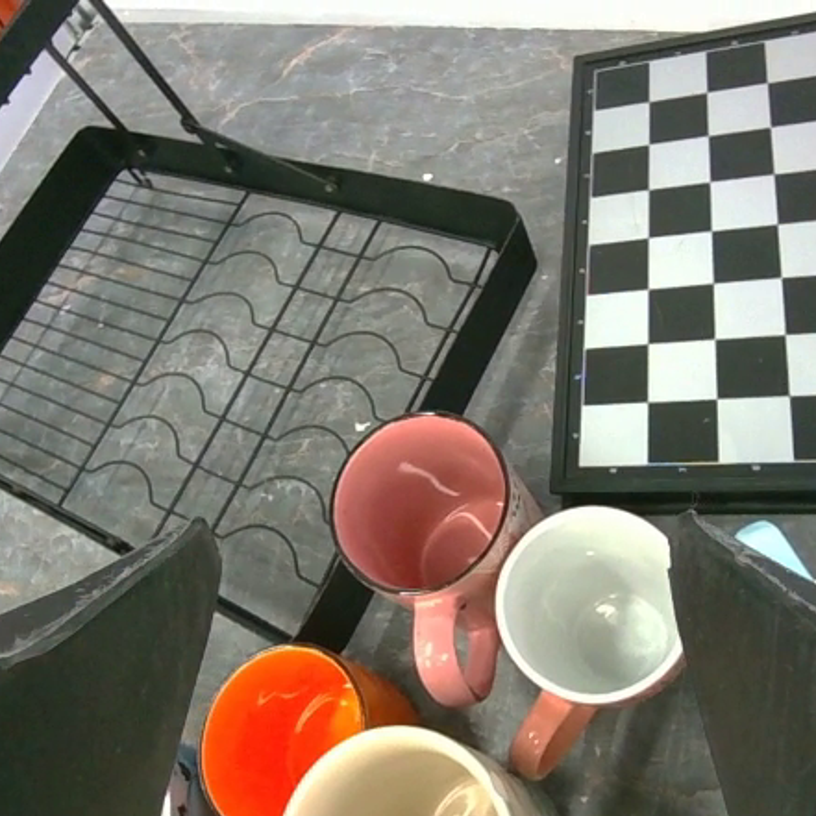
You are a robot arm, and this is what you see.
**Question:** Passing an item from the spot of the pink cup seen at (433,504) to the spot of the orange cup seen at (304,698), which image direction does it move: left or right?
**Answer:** left

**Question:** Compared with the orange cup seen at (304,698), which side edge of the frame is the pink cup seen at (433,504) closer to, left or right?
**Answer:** right

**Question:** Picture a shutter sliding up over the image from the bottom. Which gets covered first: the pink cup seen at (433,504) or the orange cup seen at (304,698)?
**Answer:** the orange cup

